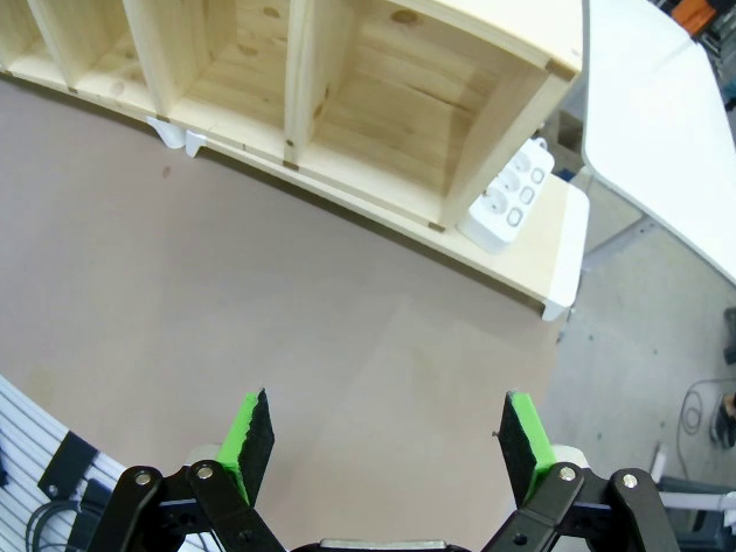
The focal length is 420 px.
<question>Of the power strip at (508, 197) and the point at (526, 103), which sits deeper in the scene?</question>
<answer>The power strip at (508, 197)</answer>
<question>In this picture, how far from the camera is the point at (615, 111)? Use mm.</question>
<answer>784mm</answer>
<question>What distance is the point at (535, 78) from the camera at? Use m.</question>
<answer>0.288m</answer>
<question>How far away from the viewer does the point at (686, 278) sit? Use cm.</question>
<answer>184.8cm</answer>
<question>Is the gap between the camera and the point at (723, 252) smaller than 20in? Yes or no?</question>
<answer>No</answer>
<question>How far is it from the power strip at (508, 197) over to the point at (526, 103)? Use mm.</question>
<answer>215mm</answer>
